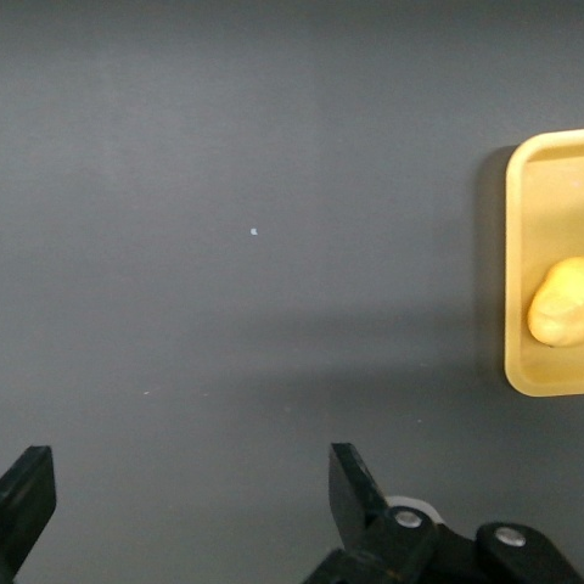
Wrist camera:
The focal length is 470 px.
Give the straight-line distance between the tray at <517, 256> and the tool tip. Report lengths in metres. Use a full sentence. Measured from the fingertips, the tray at <517, 256> is 0.432 metres away.
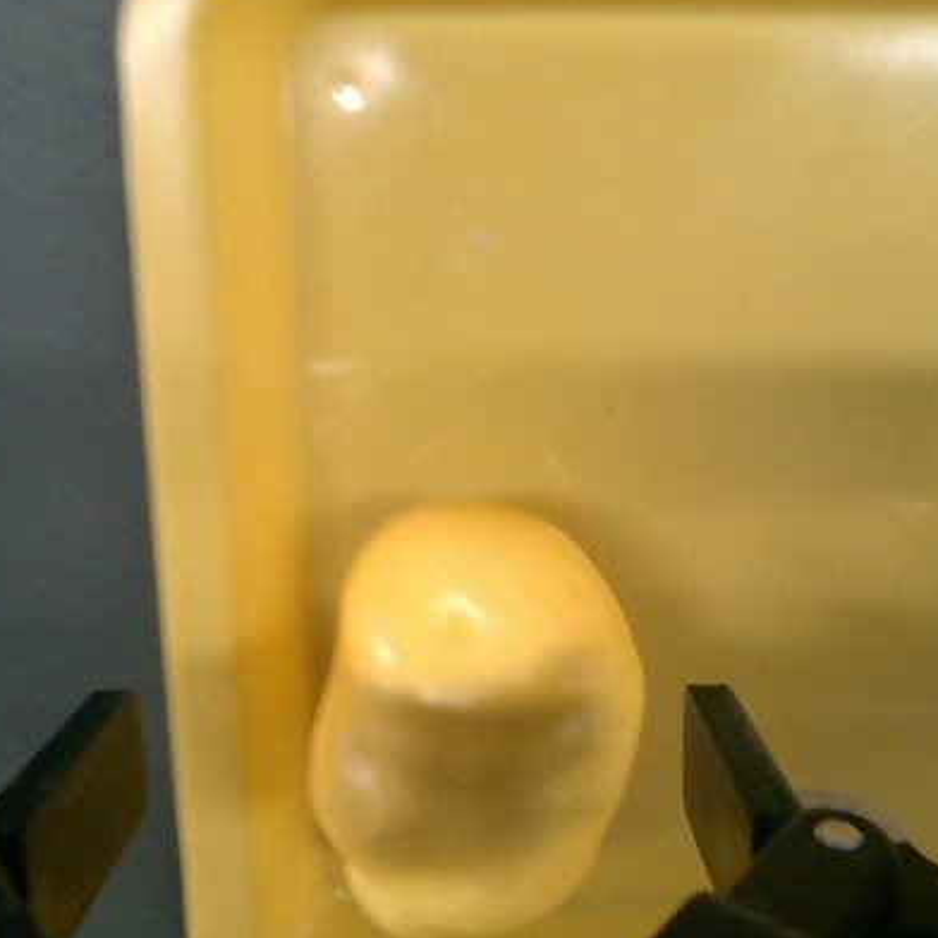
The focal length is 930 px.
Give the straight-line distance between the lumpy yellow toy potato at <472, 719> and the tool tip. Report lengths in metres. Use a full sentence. Measured from the fingertips, the lumpy yellow toy potato at <472, 719> is 0.022 metres away.
